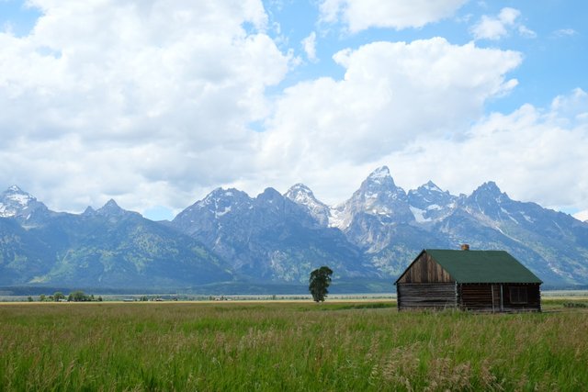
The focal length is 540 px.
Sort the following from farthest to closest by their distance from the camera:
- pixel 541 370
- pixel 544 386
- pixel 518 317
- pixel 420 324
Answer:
pixel 518 317 > pixel 420 324 > pixel 541 370 > pixel 544 386

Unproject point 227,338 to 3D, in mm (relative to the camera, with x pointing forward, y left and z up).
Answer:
(9766, 1209, -2584)

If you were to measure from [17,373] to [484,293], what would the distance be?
51.4m

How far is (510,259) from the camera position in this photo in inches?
2315

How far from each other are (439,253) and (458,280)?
15.7ft

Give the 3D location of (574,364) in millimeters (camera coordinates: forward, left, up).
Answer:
(7922, -4132, -2475)

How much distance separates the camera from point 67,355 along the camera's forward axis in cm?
764

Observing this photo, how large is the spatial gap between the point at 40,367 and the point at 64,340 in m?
5.29

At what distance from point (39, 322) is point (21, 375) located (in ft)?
73.4

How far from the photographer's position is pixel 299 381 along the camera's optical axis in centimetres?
641

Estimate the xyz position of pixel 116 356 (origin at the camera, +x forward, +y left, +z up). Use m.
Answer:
(7.65, 2.53, -2.29)

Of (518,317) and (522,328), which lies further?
(518,317)

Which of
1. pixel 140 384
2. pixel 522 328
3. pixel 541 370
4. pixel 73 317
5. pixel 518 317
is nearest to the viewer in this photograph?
pixel 140 384

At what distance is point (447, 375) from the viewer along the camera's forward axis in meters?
6.60

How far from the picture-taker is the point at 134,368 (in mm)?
6820

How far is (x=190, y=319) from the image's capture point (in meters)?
23.7

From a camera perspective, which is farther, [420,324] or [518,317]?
[518,317]

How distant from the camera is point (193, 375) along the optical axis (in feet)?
21.2

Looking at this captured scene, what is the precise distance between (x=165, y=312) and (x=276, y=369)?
25292mm

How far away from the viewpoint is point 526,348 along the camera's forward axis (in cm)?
880

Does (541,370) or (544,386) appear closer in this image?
(544,386)

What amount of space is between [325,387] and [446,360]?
1.53 meters

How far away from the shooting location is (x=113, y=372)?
664 centimetres
